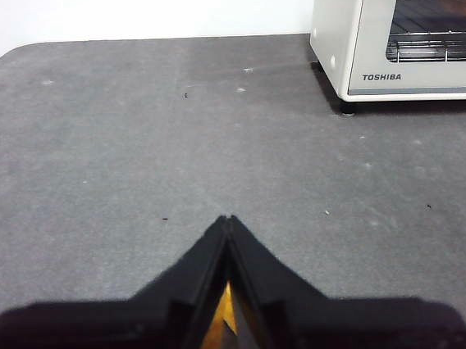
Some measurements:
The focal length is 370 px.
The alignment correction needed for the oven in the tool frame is 7.2 inches to the right and 1.6 inches up.
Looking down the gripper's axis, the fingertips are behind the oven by 12.0 inches.
